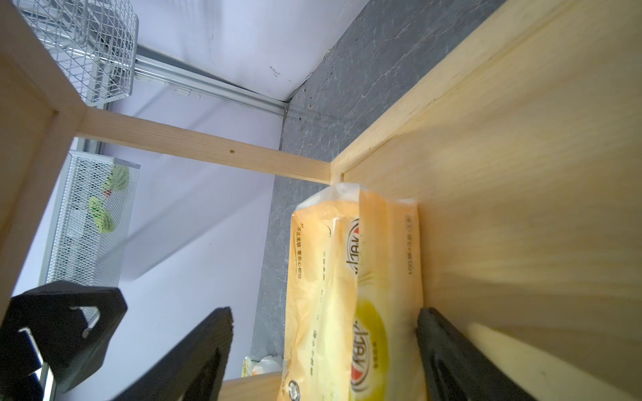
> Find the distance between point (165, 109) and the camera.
Roughly 20.7 inches.
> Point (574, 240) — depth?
I'd say 2.7 inches.
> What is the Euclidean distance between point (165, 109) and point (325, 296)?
~23.5 inches
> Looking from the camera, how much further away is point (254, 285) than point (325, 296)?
Around 18.7 inches deeper.
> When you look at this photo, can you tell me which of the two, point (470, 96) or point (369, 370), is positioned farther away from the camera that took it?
Point (470, 96) sits farther back.
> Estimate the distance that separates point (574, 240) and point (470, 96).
They're about 2.6 inches apart.
